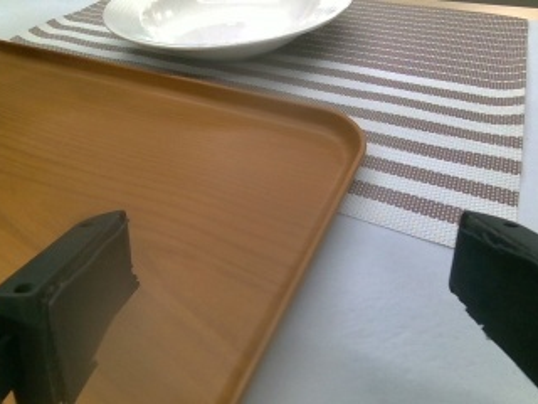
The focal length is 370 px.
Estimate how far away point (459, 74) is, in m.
0.259
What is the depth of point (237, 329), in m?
0.138
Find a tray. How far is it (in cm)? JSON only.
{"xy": [52, 138], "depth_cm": 22.9}
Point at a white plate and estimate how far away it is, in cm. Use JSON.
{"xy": [219, 29], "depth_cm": 33.0}
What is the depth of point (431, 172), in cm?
19.2
